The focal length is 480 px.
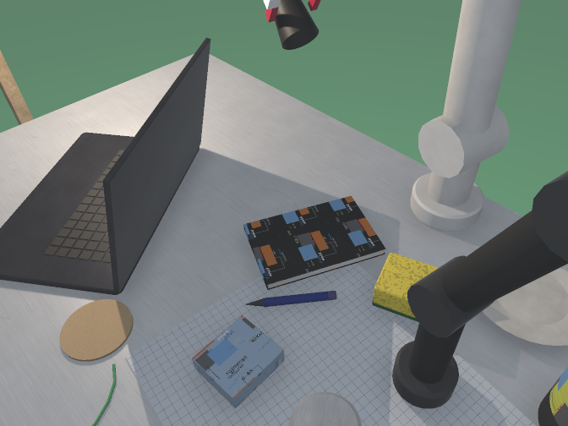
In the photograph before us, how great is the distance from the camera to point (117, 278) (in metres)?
0.66

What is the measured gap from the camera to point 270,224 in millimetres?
761

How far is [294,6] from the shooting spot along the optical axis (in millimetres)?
924

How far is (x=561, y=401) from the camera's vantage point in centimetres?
48.0

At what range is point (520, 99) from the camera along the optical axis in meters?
2.52

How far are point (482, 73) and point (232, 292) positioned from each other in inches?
17.51

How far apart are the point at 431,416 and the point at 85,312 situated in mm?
471

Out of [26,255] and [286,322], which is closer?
[286,322]

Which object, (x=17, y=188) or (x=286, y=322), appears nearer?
(x=286, y=322)

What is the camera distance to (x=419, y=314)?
45.8 cm

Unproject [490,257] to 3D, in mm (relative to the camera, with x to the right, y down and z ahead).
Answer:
(159, 34, 357)

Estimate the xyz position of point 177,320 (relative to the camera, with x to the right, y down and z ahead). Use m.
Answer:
(-0.145, 0.147, 0.659)

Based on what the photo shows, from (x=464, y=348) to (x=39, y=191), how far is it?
0.73 metres

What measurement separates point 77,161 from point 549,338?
2.718 feet

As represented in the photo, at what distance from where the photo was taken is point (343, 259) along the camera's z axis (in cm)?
70.2

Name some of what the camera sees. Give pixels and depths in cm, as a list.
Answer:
- laptop [74,205]: 81.8 cm
- box [238,360]: 57.8 cm
- marker [295,299]: 65.7 cm
- book [312,241]: 73.1 cm

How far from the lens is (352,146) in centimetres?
92.4

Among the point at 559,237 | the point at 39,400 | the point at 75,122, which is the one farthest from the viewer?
the point at 75,122
